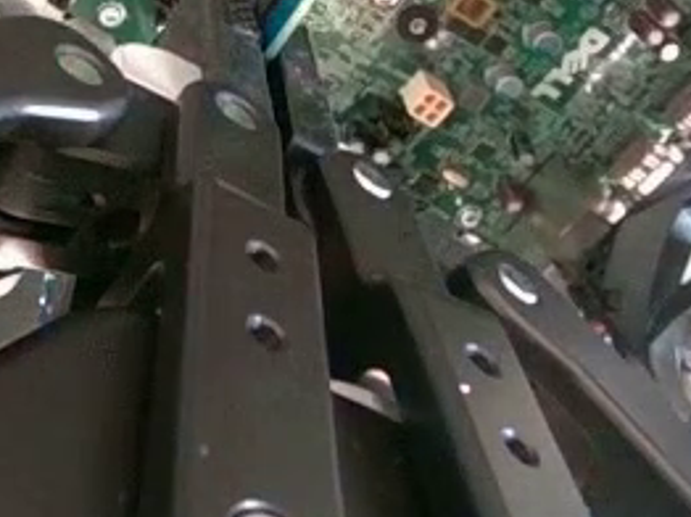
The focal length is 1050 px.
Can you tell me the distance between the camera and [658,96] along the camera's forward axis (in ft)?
1.07

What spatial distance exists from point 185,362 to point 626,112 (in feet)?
0.90

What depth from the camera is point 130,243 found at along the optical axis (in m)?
0.12

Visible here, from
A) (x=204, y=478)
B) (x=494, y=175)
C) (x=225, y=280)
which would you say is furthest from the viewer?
(x=494, y=175)

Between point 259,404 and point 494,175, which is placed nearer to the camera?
point 259,404

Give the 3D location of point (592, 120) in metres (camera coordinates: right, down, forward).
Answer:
(0.073, -0.043, 0.330)

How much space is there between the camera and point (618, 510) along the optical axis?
0.11 meters

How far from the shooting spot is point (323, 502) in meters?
0.07

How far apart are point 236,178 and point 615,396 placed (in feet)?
0.15

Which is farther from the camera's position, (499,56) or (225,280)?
(499,56)

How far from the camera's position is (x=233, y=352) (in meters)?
0.08

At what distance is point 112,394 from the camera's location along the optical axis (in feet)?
0.27

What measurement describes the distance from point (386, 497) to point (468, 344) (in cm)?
2.0

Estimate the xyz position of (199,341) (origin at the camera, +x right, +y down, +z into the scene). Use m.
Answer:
(-0.011, 0.006, 0.082)

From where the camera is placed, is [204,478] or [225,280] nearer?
[204,478]

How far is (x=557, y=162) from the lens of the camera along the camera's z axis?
1.109 feet

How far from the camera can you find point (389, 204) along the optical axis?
0.13 metres

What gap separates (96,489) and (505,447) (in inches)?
1.37

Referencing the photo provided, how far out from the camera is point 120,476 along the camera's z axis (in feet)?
0.25

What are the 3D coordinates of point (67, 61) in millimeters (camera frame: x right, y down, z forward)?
(-30, -21, 111)

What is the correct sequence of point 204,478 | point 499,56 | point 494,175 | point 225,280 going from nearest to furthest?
point 204,478, point 225,280, point 499,56, point 494,175

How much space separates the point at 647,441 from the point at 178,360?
5.4 cm
